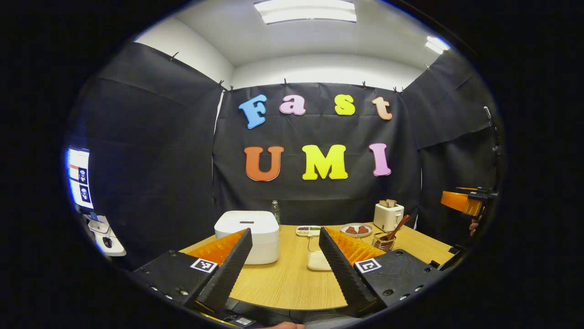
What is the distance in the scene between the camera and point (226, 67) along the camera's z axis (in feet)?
4.974

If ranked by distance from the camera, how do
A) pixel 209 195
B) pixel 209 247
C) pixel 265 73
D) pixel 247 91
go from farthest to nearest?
1. pixel 265 73
2. pixel 247 91
3. pixel 209 195
4. pixel 209 247

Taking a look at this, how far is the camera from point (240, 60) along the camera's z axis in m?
1.559

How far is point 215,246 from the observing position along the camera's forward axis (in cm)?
9.0

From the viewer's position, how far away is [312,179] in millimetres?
1043

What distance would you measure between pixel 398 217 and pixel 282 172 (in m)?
0.843

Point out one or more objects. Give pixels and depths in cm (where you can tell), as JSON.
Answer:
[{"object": "small divided dish", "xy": [308, 230], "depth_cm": 78.1}, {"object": "white rice cooker", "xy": [263, 242], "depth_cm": 39.4}, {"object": "water bottle", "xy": [275, 211]}, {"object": "white toaster", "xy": [388, 214], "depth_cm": 59.5}, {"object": "wooden table", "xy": [283, 283]}, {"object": "holder", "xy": [384, 245], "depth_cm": 36.5}]

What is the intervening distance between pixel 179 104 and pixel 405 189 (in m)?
1.809

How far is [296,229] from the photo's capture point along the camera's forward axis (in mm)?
805

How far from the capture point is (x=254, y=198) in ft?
3.428

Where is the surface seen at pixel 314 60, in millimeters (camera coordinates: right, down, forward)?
(305, -1623, 1464)

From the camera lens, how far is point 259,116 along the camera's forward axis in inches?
45.46

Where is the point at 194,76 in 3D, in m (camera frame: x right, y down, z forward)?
(-0.817, -0.847, 0.784)

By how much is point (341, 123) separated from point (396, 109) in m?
0.561

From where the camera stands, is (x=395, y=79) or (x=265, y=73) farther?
(x=265, y=73)

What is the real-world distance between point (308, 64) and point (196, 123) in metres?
1.599

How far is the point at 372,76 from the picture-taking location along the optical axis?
1137mm

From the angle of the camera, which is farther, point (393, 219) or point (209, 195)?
point (209, 195)
